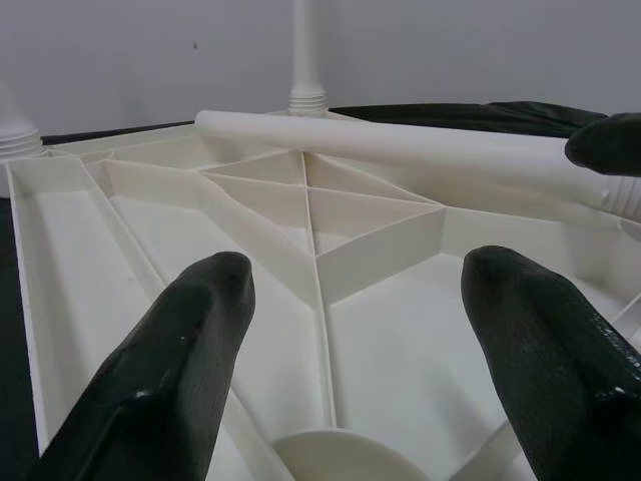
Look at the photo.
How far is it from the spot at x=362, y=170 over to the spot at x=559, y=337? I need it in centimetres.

26.6cm

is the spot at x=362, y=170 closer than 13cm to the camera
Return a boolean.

false

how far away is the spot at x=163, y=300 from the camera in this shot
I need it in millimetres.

74mm

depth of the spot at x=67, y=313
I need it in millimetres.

222mm

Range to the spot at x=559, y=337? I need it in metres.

0.065m

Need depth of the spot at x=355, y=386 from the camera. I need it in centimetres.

17.9cm

